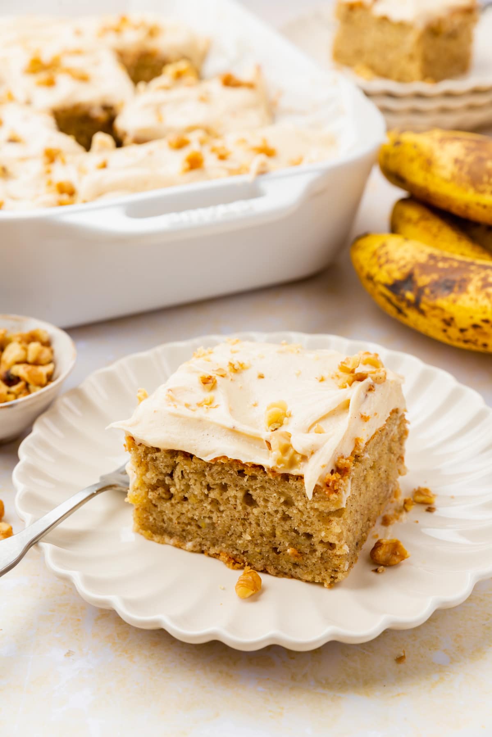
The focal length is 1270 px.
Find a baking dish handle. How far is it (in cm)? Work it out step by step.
Position in the image: (198, 217)
Opposite edges: (62, 224), (319, 175)
Span in the image = sqrt((319 - 62)**2 + (224 - 175)**2) = 262 px
Real span ~ 10.4 cm
Depth = focal length * real span / span in the image = 1270 * 10.4 / 262 = 50.4 cm
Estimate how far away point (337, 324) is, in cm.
55.4
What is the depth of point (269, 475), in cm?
38.3
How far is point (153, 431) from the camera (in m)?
0.39
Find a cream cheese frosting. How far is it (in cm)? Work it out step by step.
Position in the image: (269, 408)
Opposite edges: (110, 426), (404, 404)
Span in the image = sqrt((404 - 110)**2 + (426 - 404)**2) = 295 px
Real span ~ 9.2 cm
Depth = focal length * real span / span in the image = 1270 * 9.2 / 295 = 39.6 cm
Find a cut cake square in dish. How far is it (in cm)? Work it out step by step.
Position in the image: (269, 457)
Opposite edges: (130, 472), (404, 441)
Span in the image = sqrt((404 - 130)**2 + (472 - 441)**2) = 276 px
Real span ~ 8.6 cm
Depth = focal length * real span / span in the image = 1270 * 8.6 / 276 = 39.6 cm
